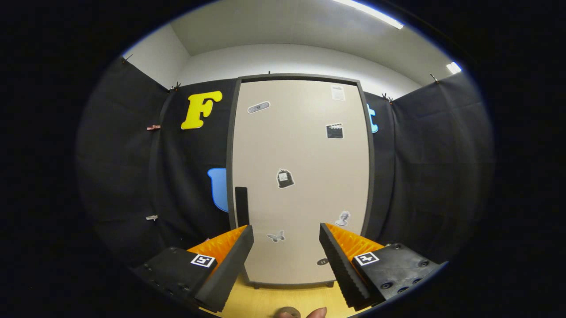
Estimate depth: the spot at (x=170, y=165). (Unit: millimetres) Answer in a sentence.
Its depth is about 686 mm.
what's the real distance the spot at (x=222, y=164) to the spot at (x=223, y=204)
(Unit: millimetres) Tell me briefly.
Just about 272 mm.
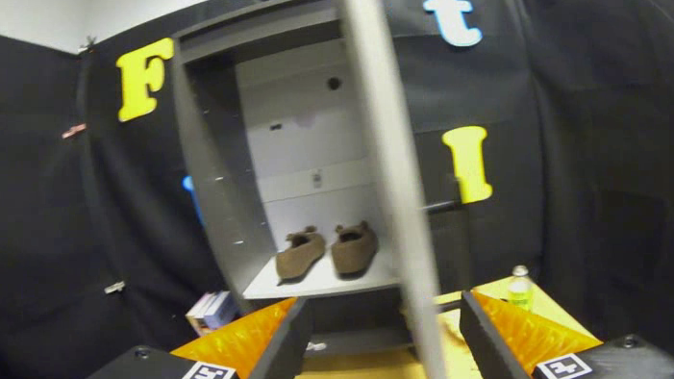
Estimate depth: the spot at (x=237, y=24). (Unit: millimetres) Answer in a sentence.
Its depth is about 525 mm.
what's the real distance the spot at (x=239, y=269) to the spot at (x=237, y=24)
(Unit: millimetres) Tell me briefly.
Just about 577 mm.
